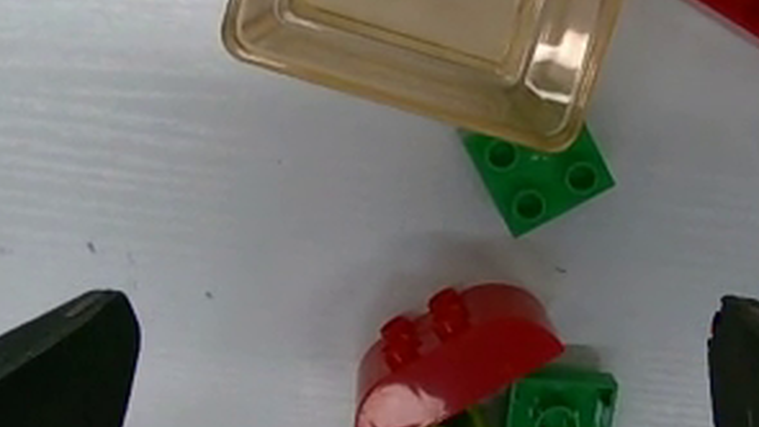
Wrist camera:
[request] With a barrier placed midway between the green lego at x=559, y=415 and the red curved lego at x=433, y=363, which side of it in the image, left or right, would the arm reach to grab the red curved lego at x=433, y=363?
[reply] left
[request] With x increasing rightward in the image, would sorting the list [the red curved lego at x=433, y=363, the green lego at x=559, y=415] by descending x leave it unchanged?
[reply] no
